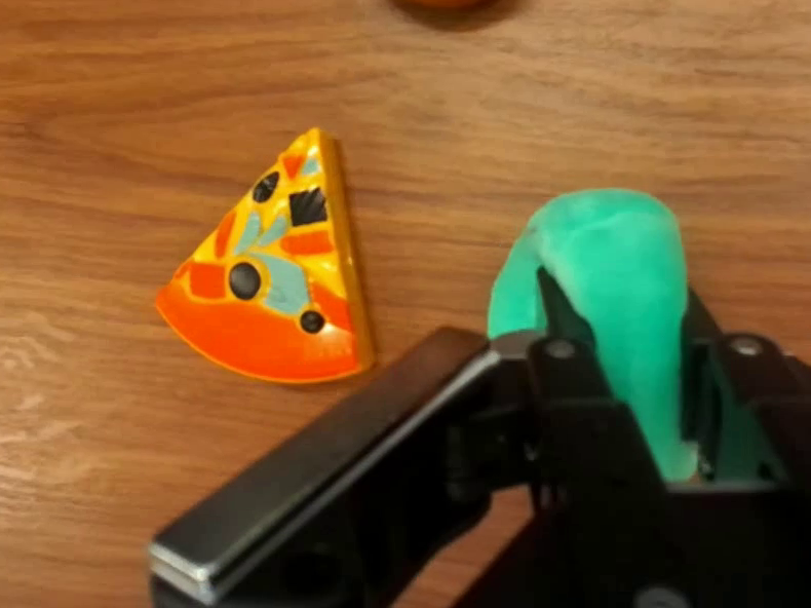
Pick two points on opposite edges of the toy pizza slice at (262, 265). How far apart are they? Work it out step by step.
Actual span ≈ 5.7 cm
Opposite edges: (168, 282), (353, 249)
Span in pixels = √((353 - 168)² + (282 - 249)²) = 188 px
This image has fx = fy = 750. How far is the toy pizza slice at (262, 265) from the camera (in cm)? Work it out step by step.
Depth = focal length · actual span / span in pixels = 750 · 5.7 / 188 = 22.7 cm
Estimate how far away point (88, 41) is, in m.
0.252
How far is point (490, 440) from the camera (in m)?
0.109
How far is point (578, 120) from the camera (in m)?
0.215
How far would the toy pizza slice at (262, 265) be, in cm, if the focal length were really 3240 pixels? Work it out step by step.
Depth = focal length · actual span / span in pixels = 3240 · 5.7 / 188 = 98.2 cm
